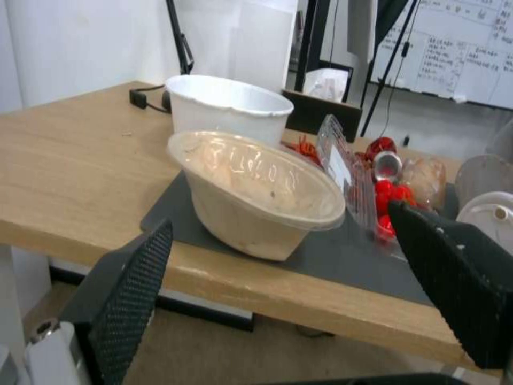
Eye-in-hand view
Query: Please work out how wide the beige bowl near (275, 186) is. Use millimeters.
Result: 136
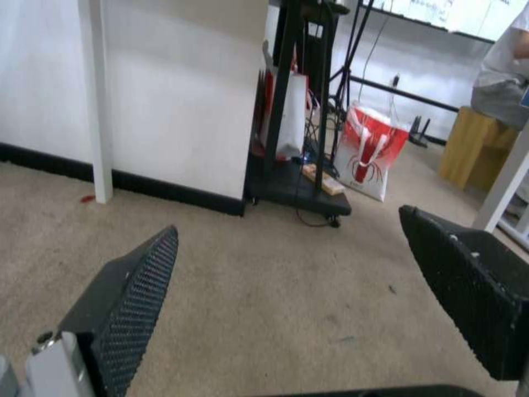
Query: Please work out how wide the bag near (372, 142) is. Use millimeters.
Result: 247
